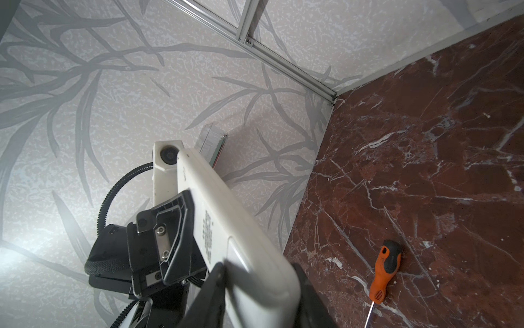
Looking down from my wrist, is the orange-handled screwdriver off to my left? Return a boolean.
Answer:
false
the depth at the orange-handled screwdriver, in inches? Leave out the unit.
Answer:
12.1
